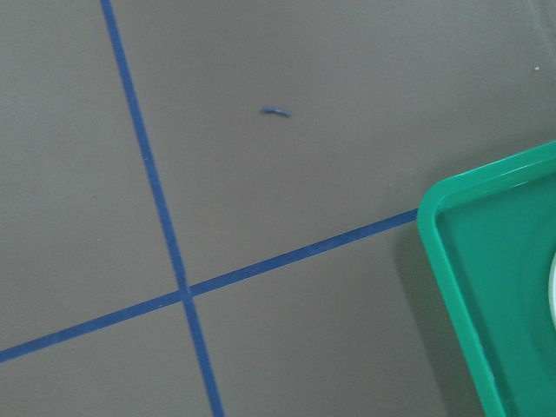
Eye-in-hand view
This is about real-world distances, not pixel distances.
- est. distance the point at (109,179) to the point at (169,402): 21.1 centimeters
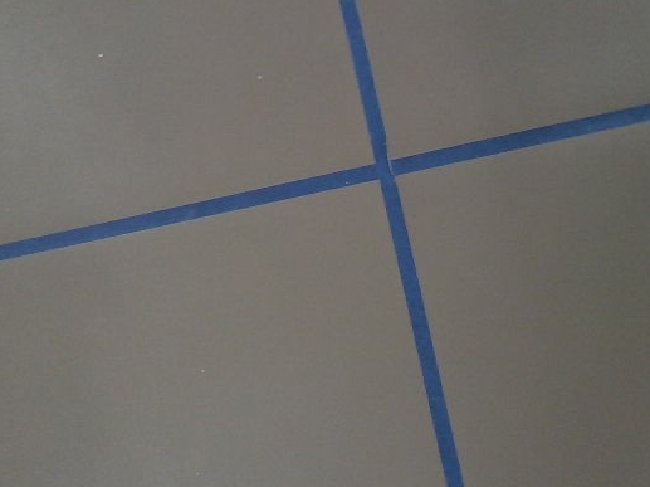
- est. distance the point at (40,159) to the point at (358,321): 22.9 centimeters
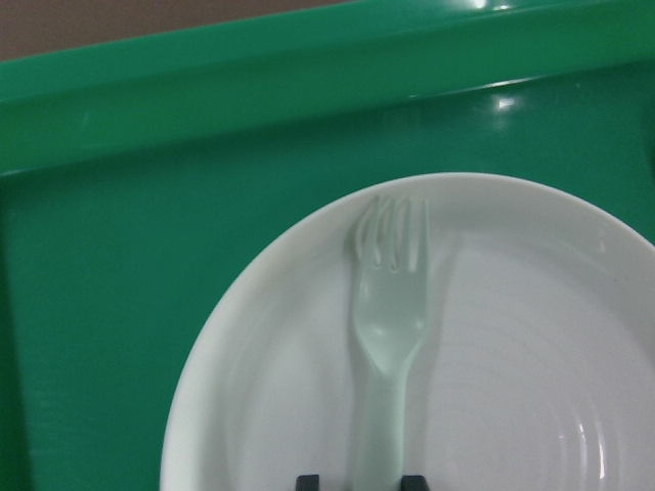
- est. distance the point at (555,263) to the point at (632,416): 5.8 centimeters
